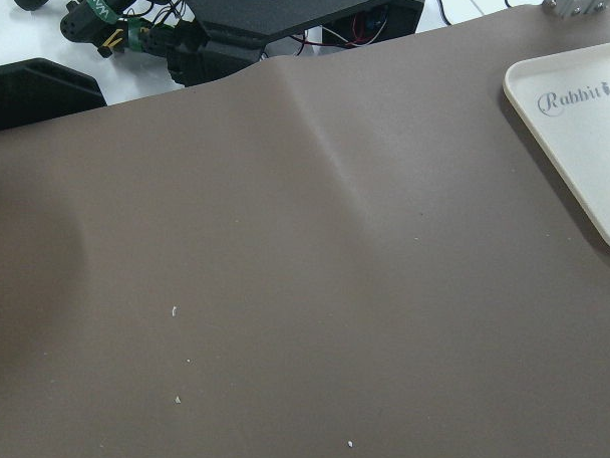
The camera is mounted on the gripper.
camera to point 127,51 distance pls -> approximately 58.9cm
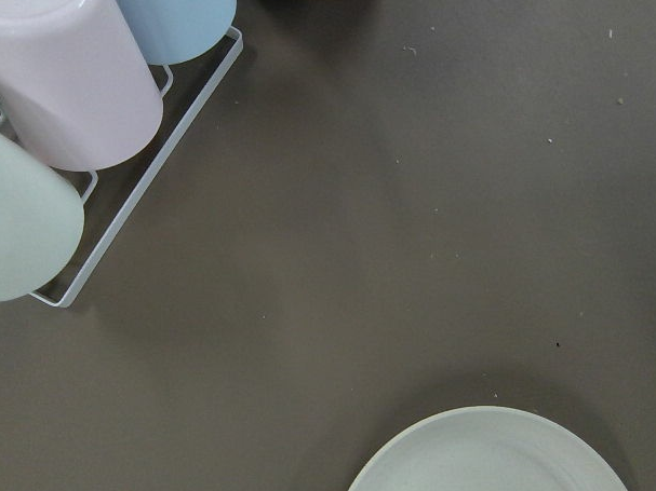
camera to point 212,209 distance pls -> approximately 34.8cm
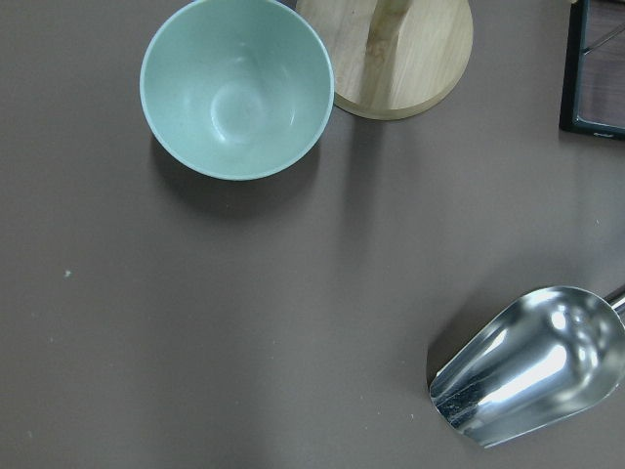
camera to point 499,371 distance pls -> approximately 34.4cm
